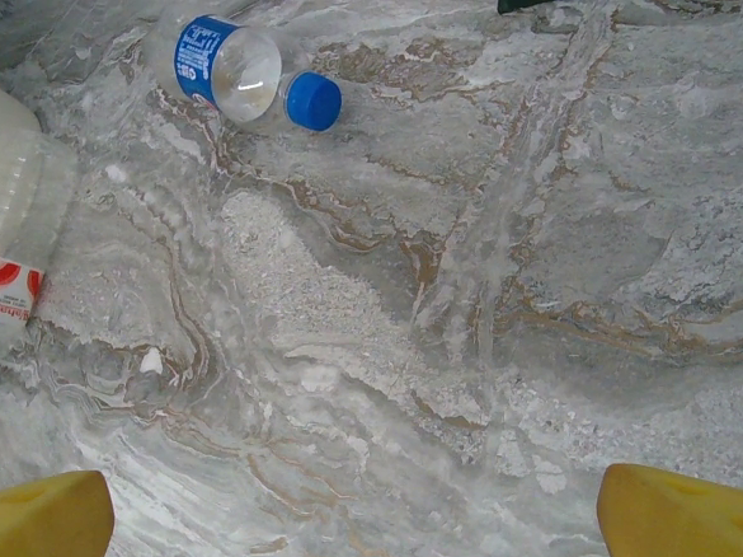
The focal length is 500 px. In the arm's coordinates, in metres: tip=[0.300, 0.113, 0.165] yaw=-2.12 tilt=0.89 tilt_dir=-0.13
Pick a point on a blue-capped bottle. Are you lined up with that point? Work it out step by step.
Blue-capped bottle: pixel (235, 73)
Going straight down, the gripper lands at: (507, 486)
Error right in the picture ≈ -0.121 m
Error up in the picture ≈ 0.239 m
Picture right, in the arm's axes = (cos(yaw), sin(yaw)) = (cos(-2.12), sin(-2.12)) = (-0.522, -0.853)
Picture up, in the arm's axes = (-sin(yaw), cos(yaw)) = (0.853, -0.522)
Move = error right × picture right + error up × picture up = -0.121 × (-0.522, -0.853) + 0.239 × (0.853, -0.522) = (0.267, -0.022) m
New position = tip + move = (0.300, 0.113) + (0.267, -0.022) = (0.567, 0.091) m
Distance to move = √(0.267² + (-0.022)²) = 0.268 m
Lined up (within 0.02 m)? 0.268 ≥ 0.02, so no
